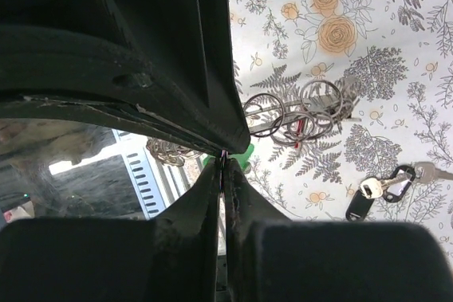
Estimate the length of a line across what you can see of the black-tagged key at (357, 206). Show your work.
Real size ≈ 2.3 cm
Edges: (350, 203), (367, 212)
Apparent size = √((367 − 350)² + (212 − 203)²) = 19 px
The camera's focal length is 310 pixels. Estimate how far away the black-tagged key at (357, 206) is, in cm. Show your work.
Distance from the camera = focal length × real size ÷ apparent size = 310 × 2.3 ÷ 19 = 37.5 cm
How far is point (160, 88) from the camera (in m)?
0.079
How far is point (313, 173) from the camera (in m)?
0.379
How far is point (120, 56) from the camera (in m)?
0.060
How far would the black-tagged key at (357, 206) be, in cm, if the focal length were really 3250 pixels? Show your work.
Distance from the camera = focal length × real size ÷ apparent size = 3250 × 2.3 ÷ 19 = 393.4 cm
